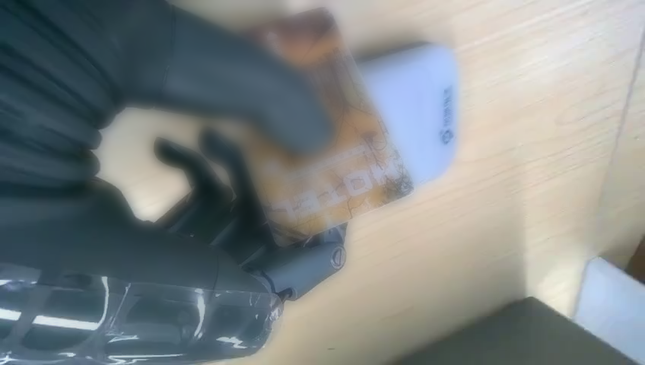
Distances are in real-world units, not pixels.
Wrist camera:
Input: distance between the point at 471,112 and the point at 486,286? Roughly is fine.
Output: 21 centimetres.
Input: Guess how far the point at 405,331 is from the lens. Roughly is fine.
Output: 34 centimetres.
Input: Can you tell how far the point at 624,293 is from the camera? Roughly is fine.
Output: 34 centimetres.
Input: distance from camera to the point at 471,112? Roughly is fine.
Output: 22 centimetres.
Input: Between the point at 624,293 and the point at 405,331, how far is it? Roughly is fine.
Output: 24 centimetres.
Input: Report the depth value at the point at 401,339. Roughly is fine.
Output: 35 centimetres.
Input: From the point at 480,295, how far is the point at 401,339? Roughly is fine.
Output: 10 centimetres.
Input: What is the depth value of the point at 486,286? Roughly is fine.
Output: 35 centimetres.
